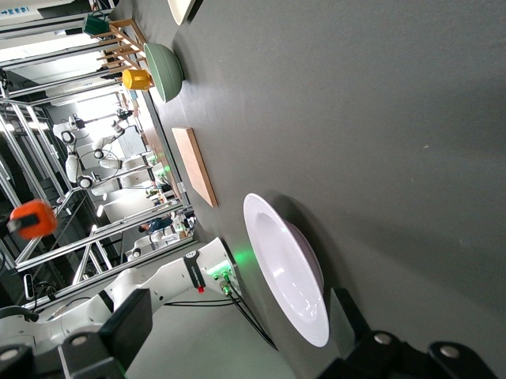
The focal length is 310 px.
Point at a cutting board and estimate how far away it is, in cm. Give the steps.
Location: (183, 134)
Endpoints: (181, 127), (207, 202)
Apparent span = √((207 − 181)² + (202 − 127)²) = 79 px
Physical span ≈ 24.2 cm
Distance = focal length × physical span ÷ apparent span = 310 × 24.2 ÷ 79 = 95.0 cm
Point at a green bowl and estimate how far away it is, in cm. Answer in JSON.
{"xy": [164, 65], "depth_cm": 65.3}
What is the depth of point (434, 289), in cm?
21.2
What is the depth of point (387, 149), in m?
0.206
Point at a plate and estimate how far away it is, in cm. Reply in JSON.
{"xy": [288, 264], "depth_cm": 46.1}
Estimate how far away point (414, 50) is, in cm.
16.2
